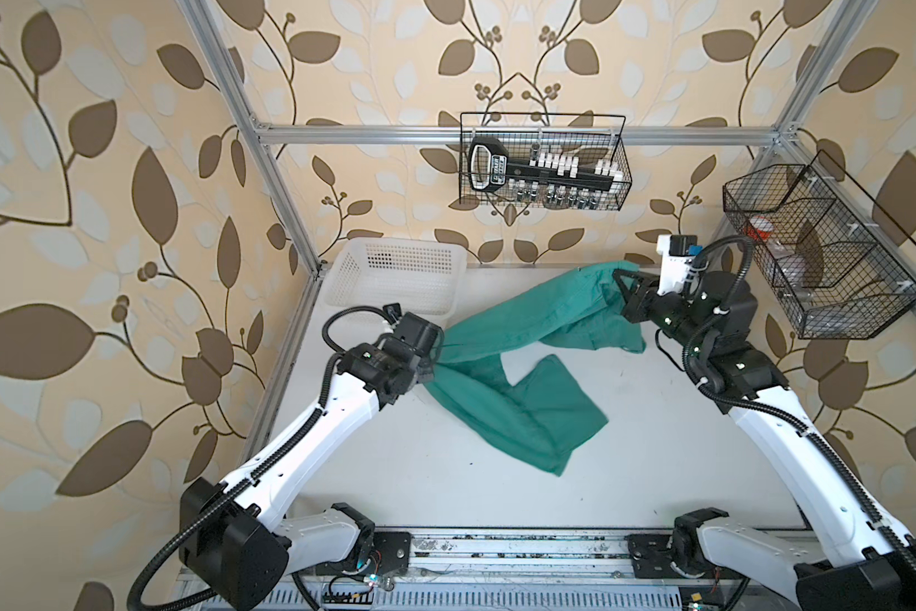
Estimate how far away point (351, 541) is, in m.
0.633
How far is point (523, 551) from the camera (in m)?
0.764
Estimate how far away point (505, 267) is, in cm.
126.0
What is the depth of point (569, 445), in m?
0.879
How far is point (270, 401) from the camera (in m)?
1.008
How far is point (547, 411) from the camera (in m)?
0.934
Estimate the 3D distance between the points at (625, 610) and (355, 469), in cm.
90.5
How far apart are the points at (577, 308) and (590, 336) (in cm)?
15.7
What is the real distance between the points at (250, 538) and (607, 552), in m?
0.640
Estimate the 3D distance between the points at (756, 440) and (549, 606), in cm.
46.9
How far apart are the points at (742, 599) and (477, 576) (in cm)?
45.8
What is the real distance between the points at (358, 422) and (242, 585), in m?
0.185
